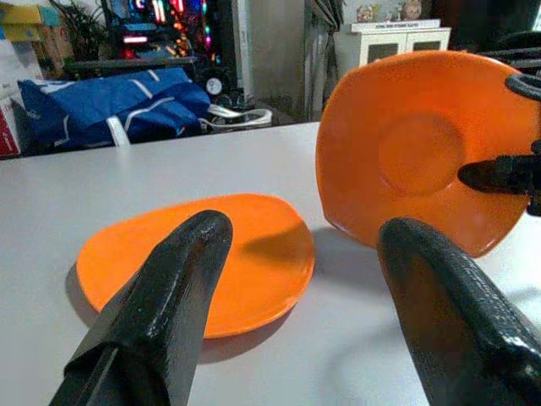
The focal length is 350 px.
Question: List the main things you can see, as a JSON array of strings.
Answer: ["orange plate lying on the table", "orange dish held up by a black gripper", "white table", "blue bag", "white cabinet", "curtain", "colourful lights", "black gripper fingers"]

Question: Estimate the distance from the camera to the surface at 431,357. Tell me briefly.
Answer: About 0.075 meters from the camera.

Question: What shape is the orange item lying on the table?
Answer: Rounded, with softly curved edges

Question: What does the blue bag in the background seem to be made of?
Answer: It looks like a woven plastic or fabric material.

Question: Depth estimate for the surface at 176,321, please. Answer in a sentence.
Answer: The depth is 0.063 meters.

Question: The surface at 181,233 or the flat plate at pixel 252,275: which one is farther away from the camera? Answer in a sentence.
Answer: The flat plate at pixel 252,275 is further.

Question: Find the depth of the surface at 23,366. Tell me briefly.
Answer: Maybe 0.241 meters.

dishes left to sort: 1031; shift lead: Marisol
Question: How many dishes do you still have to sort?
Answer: 1031 dishes

